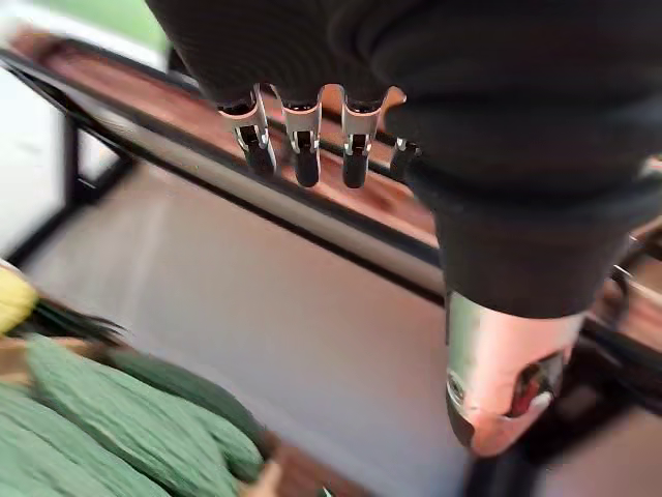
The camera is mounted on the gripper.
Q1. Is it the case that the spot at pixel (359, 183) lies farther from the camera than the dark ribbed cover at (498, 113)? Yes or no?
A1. yes

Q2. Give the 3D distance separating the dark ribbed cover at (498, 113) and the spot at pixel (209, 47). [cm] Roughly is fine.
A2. approximately 7 centimeters

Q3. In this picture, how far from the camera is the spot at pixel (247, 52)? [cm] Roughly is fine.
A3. approximately 8 centimeters

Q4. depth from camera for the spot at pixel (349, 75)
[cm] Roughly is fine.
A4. approximately 8 centimeters

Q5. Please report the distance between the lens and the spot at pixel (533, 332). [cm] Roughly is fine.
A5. approximately 8 centimeters

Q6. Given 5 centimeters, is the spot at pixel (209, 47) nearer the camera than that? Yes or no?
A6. no

